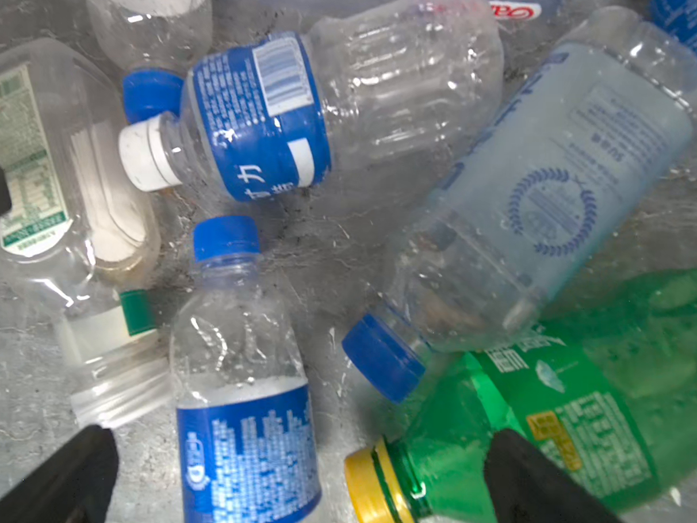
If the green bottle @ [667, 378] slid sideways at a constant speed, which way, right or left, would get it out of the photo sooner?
right
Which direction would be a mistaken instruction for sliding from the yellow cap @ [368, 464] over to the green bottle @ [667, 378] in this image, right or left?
left
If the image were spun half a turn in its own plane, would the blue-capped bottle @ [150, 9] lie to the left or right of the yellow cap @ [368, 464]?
right
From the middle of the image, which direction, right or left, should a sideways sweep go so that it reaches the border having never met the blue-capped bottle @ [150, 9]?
right
